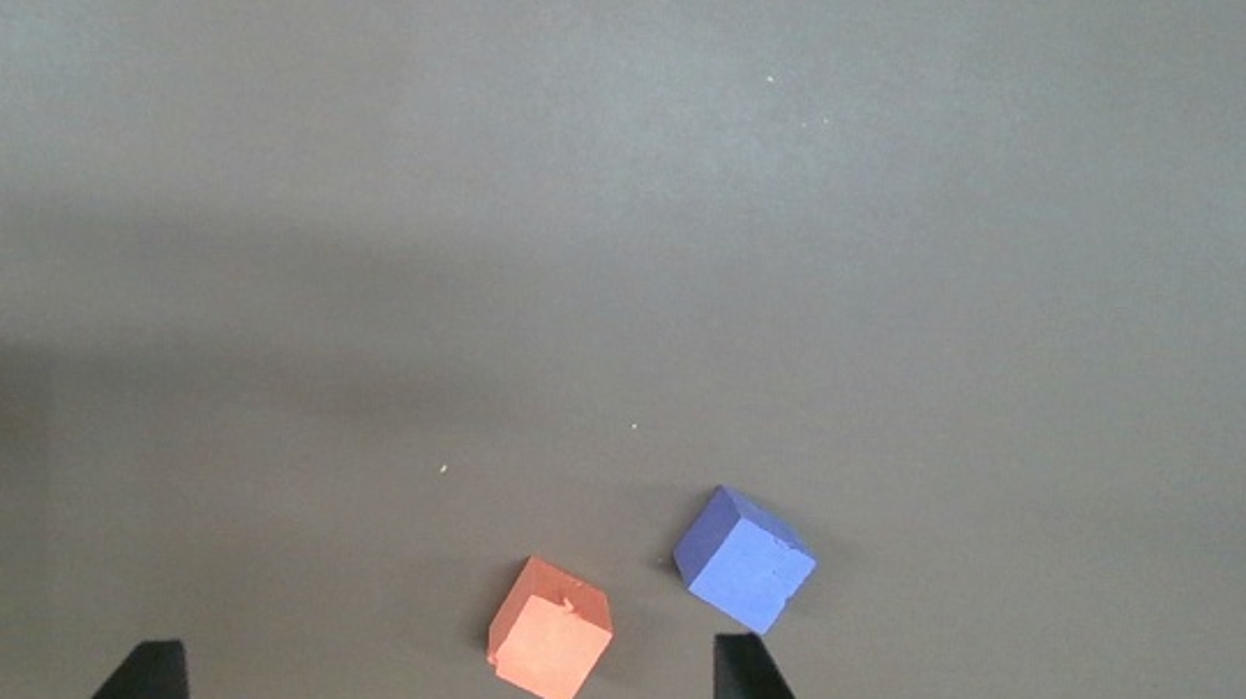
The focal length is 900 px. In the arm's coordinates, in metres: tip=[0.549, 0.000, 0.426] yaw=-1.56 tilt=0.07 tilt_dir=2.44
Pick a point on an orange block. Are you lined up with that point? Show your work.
Orange block: at (550, 630)
Going straight down, the gripper lands at: (518, 304)
Gap right in the picture ≈ 0.020 m
Gap up in the picture ≈ -0.200 m
Picture right, in the arm's axes = (cos(yaw), sin(yaw)) = (cos(-1.56), sin(-1.56)) = (0.011, -1.000)
Picture up, in the arm's axes = (-sin(yaw), cos(yaw)) = (1.000, 0.011)
Move = gap right · picture right + gap up · picture up = 0.020 · (0.011, -1.000) + (-0.200) · (1.000, 0.011) = (-0.200, -0.022) m
New position = tip + move = (0.549, 0.000) + (-0.200, -0.022) = (0.349, -0.022) m
Length of the move = √((-0.200)² + (-0.022)²) = 0.201 m
Lined up (within 0.02 m)? 0.201 ≥ 0.02, so no
